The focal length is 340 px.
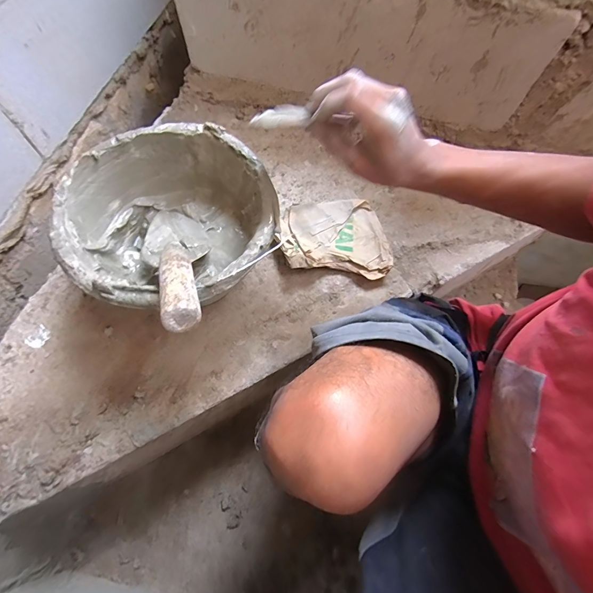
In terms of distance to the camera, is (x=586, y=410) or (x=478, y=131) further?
(x=478, y=131)

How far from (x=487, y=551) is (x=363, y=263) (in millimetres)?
380

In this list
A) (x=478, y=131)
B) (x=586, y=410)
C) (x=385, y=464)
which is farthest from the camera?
(x=478, y=131)

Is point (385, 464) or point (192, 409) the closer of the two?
point (385, 464)

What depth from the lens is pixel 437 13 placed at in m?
0.459

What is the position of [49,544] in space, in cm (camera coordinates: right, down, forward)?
(-38.3, 38.3, 55.0)

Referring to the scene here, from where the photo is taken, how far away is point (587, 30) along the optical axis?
43.8 cm

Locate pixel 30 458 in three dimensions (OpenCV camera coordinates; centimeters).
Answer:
(-32.5, 19.5, 42.7)

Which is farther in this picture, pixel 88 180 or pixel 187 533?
pixel 187 533

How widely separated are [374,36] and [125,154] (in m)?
0.414

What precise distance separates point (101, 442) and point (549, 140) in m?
0.866

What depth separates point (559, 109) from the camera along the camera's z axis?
1.771 feet

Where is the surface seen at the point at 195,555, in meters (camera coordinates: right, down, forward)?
(-0.172, 0.439, 0.601)

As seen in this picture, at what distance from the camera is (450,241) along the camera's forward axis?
1.943 feet

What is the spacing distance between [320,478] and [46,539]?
552mm

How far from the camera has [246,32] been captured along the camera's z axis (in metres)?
0.544

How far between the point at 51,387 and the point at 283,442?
367mm

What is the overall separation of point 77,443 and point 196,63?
2.166 ft

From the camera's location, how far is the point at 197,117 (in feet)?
2.202

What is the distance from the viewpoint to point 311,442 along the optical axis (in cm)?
26.5

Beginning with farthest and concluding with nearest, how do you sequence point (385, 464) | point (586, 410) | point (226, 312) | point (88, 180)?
point (226, 312) → point (88, 180) → point (385, 464) → point (586, 410)

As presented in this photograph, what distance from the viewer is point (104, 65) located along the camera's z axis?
67.9 cm

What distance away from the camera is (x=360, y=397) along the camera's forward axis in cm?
28.0
